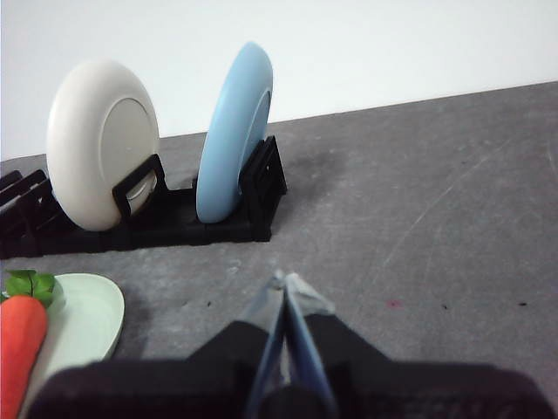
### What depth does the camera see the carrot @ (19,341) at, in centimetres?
About 31 cm

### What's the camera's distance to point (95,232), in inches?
About 18 in

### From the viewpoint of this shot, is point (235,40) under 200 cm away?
Yep

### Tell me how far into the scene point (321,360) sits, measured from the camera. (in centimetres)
About 8 cm

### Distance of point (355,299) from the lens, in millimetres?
About 316 mm

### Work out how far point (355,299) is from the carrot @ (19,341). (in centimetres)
About 27 cm

